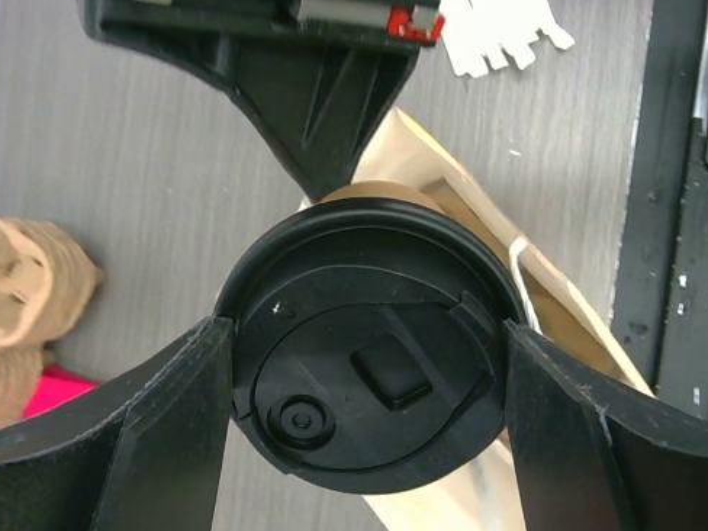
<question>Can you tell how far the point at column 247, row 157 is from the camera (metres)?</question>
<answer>~0.567 metres</answer>
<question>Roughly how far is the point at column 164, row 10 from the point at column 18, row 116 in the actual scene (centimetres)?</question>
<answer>~61.4 centimetres</answer>
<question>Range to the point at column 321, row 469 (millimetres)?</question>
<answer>~155 millimetres</answer>
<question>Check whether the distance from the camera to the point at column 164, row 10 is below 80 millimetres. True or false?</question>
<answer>false</answer>
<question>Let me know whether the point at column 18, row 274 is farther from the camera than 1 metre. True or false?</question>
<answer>false</answer>
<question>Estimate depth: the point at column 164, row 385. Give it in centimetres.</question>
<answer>~9.7 centimetres</answer>
